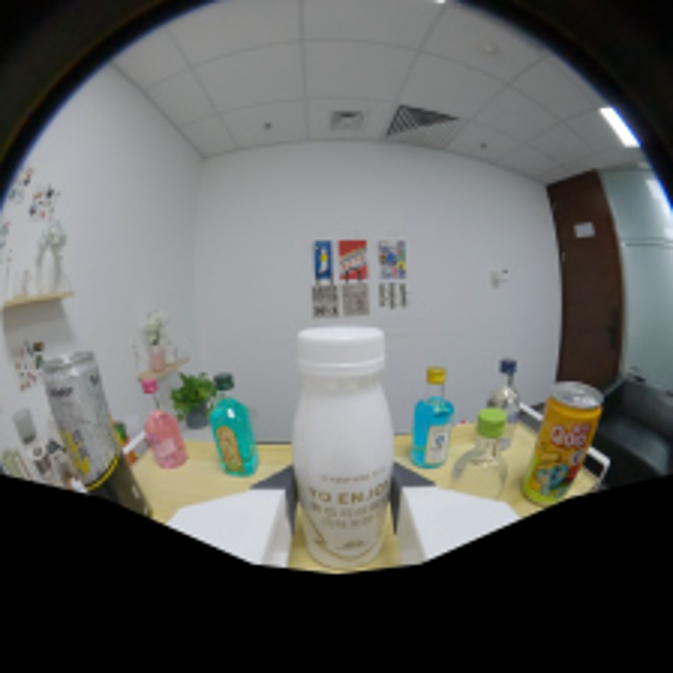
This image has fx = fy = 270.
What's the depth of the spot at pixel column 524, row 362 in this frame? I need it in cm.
~209.0 centimetres

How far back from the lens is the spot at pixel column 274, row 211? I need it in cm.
~178.8 centimetres

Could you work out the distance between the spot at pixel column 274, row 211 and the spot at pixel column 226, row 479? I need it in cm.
~195.3 centimetres

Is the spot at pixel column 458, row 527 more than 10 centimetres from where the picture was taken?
No

